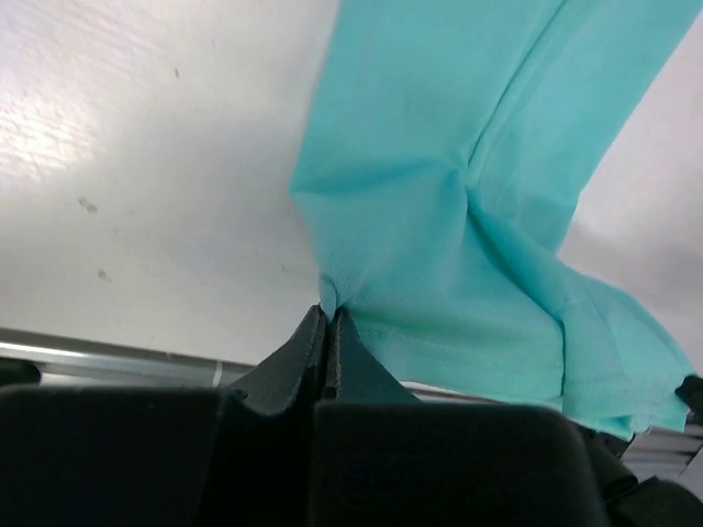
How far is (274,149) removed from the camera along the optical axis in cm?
24.7

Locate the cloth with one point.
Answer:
(461,220)

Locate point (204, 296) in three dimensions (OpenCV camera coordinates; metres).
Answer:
(-0.092, 0.019, 0.272)

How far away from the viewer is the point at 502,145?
28.7cm

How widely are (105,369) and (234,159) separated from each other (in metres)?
0.155

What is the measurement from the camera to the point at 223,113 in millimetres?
230

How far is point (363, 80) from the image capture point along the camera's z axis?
0.243 meters

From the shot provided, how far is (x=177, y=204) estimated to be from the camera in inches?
9.54

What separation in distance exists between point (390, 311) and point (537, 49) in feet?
0.689

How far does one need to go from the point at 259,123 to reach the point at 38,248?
5.37 inches

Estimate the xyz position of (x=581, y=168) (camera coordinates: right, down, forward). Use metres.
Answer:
(0.174, -0.073, 0.320)

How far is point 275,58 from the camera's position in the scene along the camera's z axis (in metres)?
0.227

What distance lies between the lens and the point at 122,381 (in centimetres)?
27.4

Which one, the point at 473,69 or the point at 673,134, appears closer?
the point at 473,69

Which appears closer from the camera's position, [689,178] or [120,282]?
[120,282]

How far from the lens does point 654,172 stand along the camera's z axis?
1.165 ft

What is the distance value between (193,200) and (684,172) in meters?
0.401
